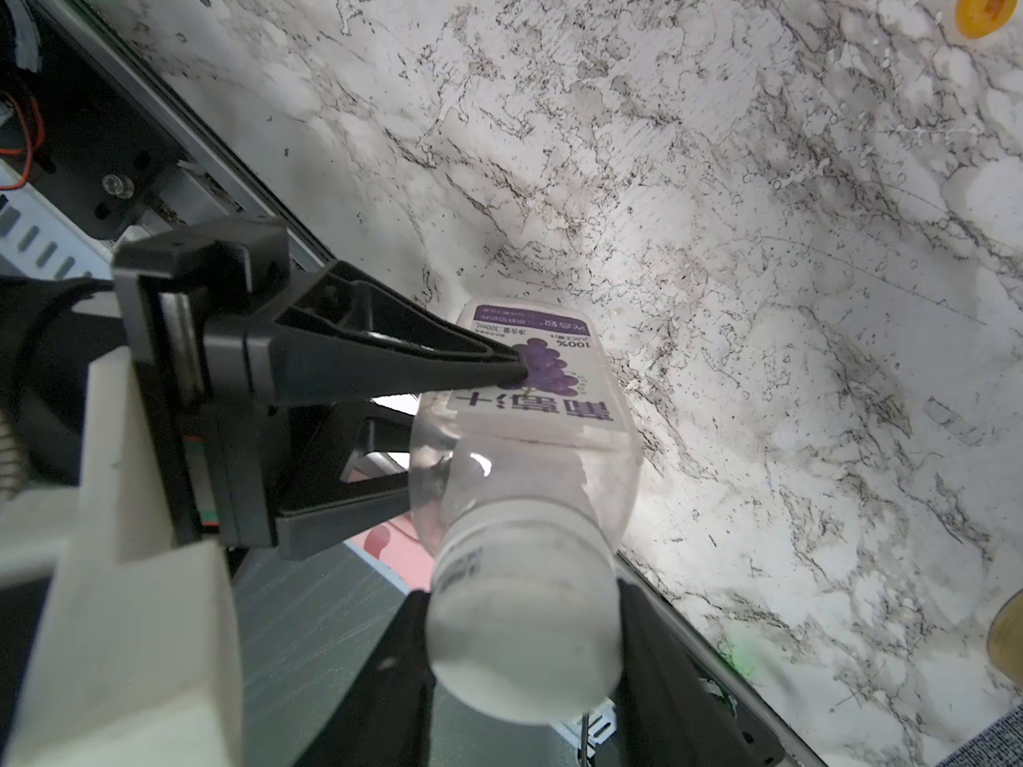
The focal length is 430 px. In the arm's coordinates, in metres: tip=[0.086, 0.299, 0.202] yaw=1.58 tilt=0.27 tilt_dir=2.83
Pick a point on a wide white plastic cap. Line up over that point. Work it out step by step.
Wide white plastic cap: pixel (525, 616)
Where the gripper would land: (536, 617)
Offset right in the picture ≈ -0.004 m
Offset up in the picture ≈ 0.014 m
Picture right, in the arm's axes = (cos(yaw), sin(yaw)) = (cos(1.58), sin(1.58)) = (-0.009, 1.000)
Picture up, in the arm's axes = (-sin(yaw), cos(yaw)) = (-1.000, -0.009)
Move = offset right × picture right + offset up × picture up = -0.004 × (-0.009, 1.000) + 0.014 × (-1.000, -0.009) = (-0.014, -0.004) m
New position = tip + move = (0.086, 0.299) + (-0.014, -0.004) = (0.072, 0.295) m
Length of the move = √((-0.014)² + (-0.004)²) = 0.015 m
Lined up before moving (within 0.02 m)? 0.015 < 0.02, so yes
